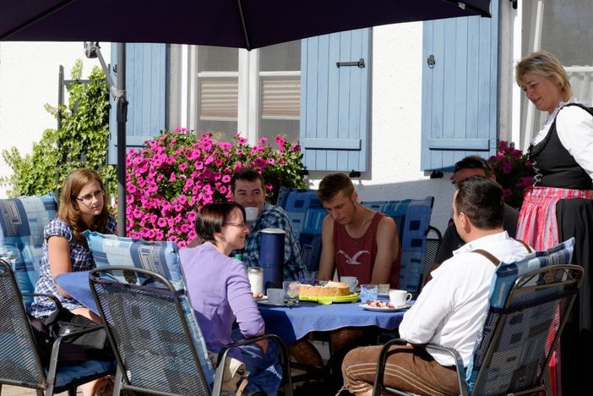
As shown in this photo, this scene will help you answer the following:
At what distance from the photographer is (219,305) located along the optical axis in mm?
3682

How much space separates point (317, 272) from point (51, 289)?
1.54 m

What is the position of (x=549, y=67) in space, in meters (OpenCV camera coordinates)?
(1.14, -0.59, 4.45)

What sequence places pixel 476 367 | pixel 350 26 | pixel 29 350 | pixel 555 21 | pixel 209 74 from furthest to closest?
pixel 209 74 > pixel 555 21 > pixel 350 26 > pixel 29 350 > pixel 476 367

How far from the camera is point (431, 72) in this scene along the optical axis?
256 inches

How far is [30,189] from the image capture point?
8.57 m

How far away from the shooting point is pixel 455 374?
3479 millimetres

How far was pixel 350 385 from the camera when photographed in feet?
12.4

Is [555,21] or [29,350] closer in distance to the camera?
[29,350]

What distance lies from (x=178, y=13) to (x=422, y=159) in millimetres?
2084

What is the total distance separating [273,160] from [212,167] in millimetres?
429

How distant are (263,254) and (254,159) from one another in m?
2.68

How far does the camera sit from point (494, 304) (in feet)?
10.6

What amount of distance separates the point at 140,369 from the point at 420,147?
3.42 meters

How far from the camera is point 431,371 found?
353 centimetres

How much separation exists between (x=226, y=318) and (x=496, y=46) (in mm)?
3302

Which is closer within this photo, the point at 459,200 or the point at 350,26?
the point at 459,200

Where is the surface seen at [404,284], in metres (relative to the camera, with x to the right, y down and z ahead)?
(0.58, 0.46, 5.26)

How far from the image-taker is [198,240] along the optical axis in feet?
17.1

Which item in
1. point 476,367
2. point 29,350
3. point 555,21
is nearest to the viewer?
point 476,367

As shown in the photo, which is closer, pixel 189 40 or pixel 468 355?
pixel 468 355

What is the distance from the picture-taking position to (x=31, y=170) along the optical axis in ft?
28.0

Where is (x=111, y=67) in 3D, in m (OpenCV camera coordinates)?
(-1.48, -1.05, 7.90)
